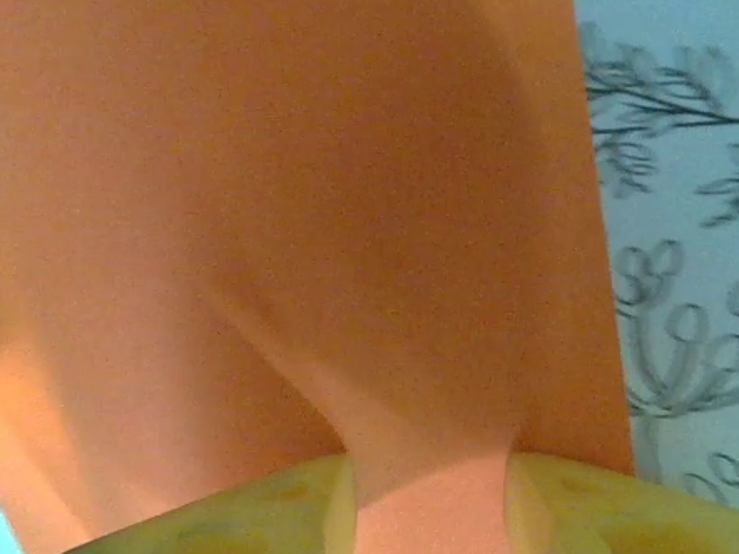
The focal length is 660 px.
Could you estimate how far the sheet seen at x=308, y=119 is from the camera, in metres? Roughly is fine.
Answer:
0.09
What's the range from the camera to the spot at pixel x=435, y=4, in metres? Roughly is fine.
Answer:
0.07
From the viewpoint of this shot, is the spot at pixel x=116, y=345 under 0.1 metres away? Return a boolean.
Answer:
false
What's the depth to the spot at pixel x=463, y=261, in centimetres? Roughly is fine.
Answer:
8
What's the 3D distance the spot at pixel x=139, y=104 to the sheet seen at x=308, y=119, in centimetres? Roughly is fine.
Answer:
3
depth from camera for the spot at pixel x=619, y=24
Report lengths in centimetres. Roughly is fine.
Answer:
6
